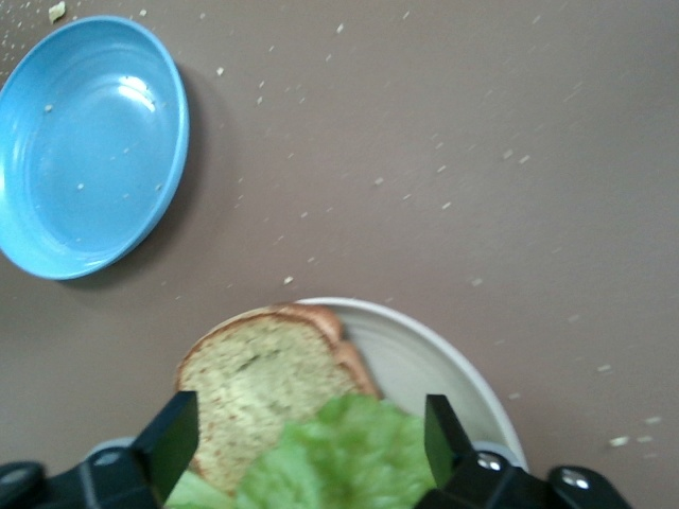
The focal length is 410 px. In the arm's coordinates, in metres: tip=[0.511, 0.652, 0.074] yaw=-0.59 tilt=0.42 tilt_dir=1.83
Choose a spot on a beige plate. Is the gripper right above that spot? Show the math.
Beige plate: at (411, 361)
Spot straight below the gripper: (350, 387)
Offset right in the image: about 0.028 m
Offset up in the image: about 0.013 m
Image right, in the arm's axes = (cos(yaw), sin(yaw)) = (cos(-0.59), sin(-0.59)) = (0.831, -0.556)
Image up, in the arm's axes = (-sin(yaw), cos(yaw)) = (0.556, 0.831)
Move = offset right * image right + offset up * image up = 0.028 * (0.831, -0.556) + 0.013 * (0.556, 0.831) = (0.030, -0.005) m
New position = tip + move = (0.511, 0.652) + (0.030, -0.005) = (0.541, 0.647) m
Distance to move = sqrt(0.030^2 + (-0.005)^2) = 0.030 m
Lined up (within 0.02 m)? 0.030 >= 0.02, so no
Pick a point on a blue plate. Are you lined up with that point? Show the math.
Blue plate: at (96, 110)
Spot straight below the gripper: (350, 387)
Offset right in the image: about -0.220 m
Offset up in the image: about 0.206 m
Image right, in the arm's axes = (cos(yaw), sin(yaw)) = (cos(-0.59), sin(-0.59)) = (0.831, -0.556)
Image up, in the arm's axes = (-sin(yaw), cos(yaw)) = (0.556, 0.831)
Move = offset right * image right + offset up * image up = -0.220 * (0.831, -0.556) + 0.206 * (0.556, 0.831) = (-0.068, 0.294) m
New position = tip + move = (0.511, 0.652) + (-0.068, 0.294) = (0.443, 0.946) m
Distance to move = sqrt((-0.068)^2 + 0.294^2) = 0.302 m
Lined up (within 0.02 m)? 0.302 >= 0.02, so no
